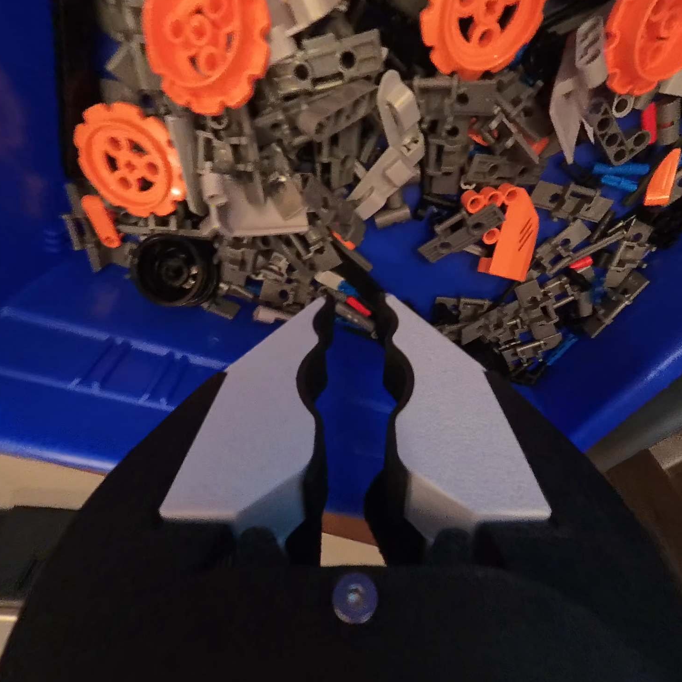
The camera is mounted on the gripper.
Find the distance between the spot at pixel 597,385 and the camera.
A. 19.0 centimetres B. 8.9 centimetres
A
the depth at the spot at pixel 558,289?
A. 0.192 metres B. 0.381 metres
A
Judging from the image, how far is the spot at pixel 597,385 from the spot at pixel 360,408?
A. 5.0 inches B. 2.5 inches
A
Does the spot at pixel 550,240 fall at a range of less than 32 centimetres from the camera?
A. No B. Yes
B
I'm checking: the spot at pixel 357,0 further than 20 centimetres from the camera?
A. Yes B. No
B
